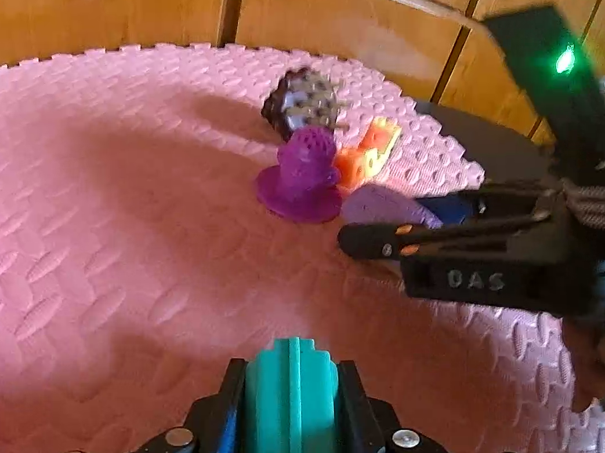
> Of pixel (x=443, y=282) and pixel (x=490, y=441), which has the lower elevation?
pixel (x=490, y=441)
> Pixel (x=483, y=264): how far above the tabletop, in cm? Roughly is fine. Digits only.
7
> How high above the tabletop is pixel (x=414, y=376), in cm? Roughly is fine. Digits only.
0
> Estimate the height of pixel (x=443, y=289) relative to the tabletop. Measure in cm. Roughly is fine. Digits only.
5
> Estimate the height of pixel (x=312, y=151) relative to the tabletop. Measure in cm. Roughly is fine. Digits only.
3
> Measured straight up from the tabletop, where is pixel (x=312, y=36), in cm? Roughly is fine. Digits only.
3
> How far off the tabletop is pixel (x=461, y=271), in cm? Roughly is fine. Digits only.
6
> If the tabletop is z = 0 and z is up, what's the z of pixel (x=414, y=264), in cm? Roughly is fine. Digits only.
5
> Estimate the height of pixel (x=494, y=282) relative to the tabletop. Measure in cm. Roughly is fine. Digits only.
7
